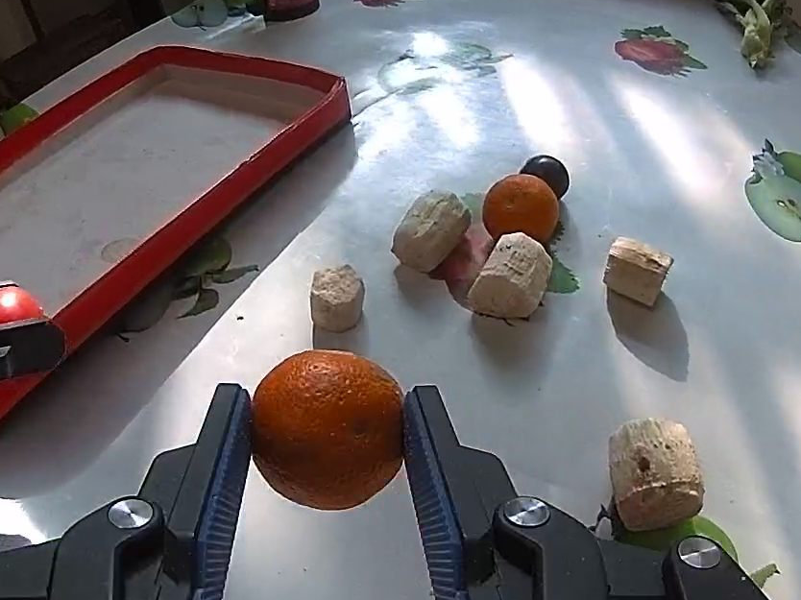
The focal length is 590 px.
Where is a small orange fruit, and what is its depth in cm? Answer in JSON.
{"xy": [326, 409], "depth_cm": 11.5}
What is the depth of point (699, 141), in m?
0.304
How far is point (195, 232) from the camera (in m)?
0.297
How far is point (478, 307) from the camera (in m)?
0.248
